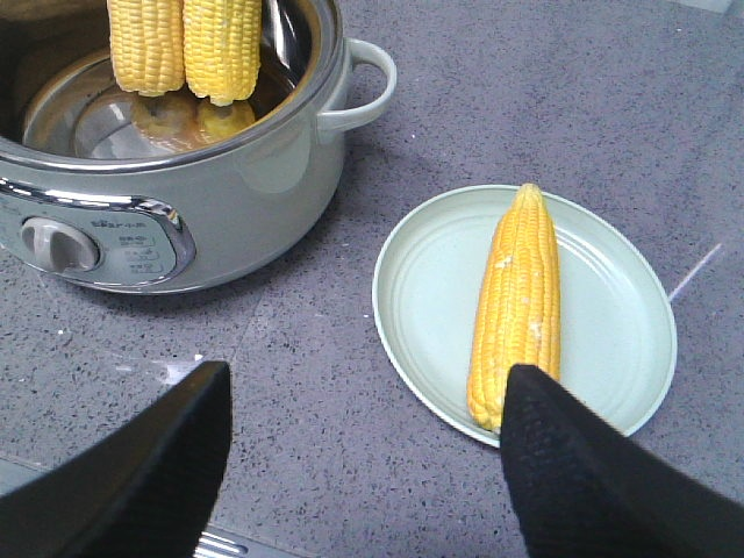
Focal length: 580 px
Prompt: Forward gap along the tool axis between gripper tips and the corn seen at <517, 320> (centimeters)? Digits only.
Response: 20.7

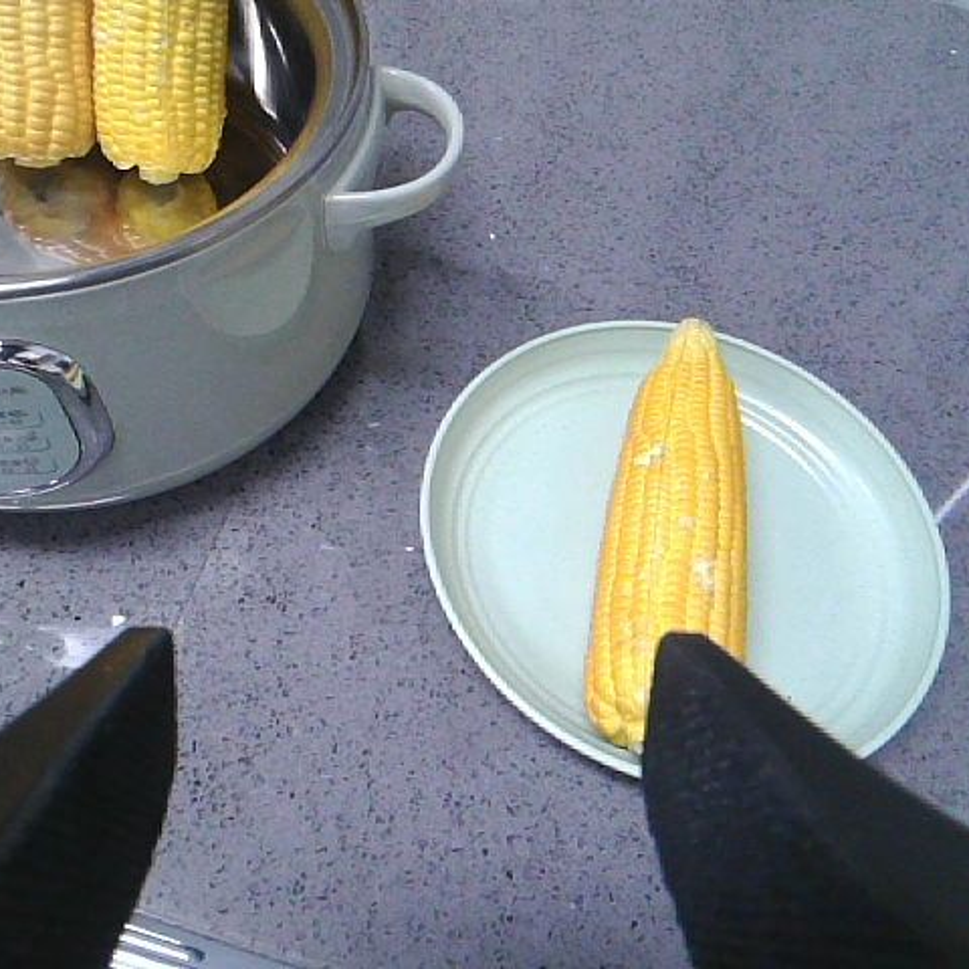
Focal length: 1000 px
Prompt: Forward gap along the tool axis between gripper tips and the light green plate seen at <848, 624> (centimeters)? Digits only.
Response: 22.4

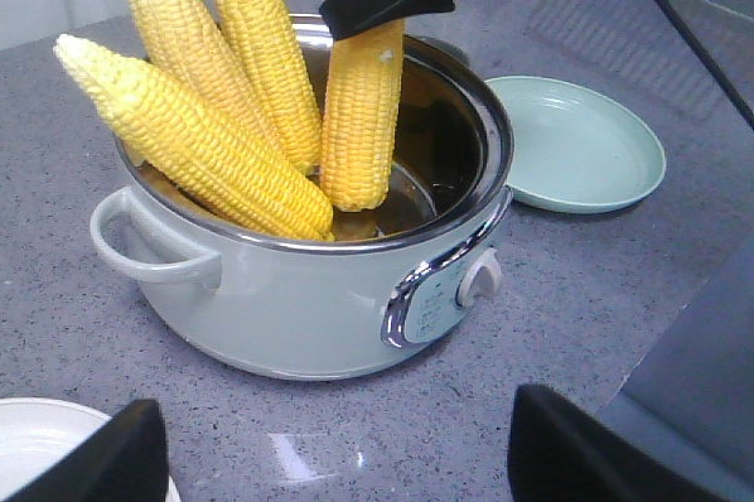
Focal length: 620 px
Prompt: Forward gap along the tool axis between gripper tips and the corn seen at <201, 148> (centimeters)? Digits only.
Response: 22.8

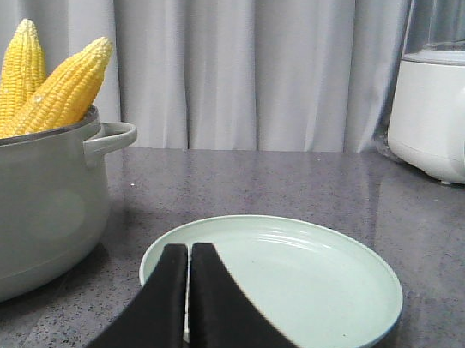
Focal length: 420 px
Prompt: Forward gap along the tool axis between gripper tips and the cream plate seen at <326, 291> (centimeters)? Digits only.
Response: 18.0

